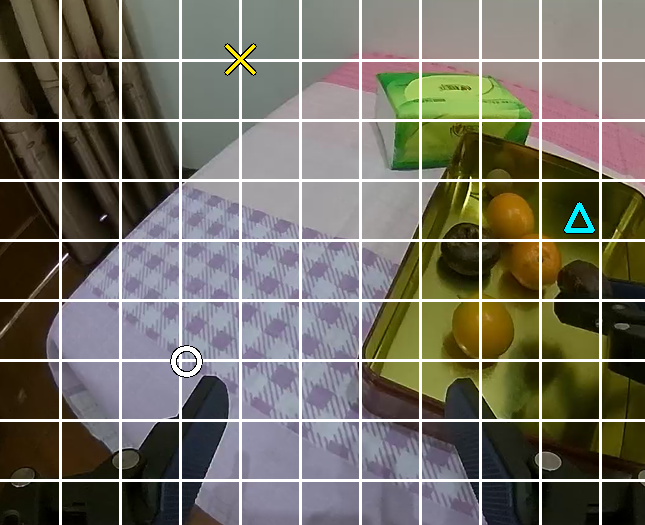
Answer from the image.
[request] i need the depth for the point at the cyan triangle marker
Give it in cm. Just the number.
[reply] 29.0
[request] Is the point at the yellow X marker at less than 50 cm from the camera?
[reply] no
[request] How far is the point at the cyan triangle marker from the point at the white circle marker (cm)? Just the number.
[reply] 34.4
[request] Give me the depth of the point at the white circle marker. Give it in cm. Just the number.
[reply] 23.9
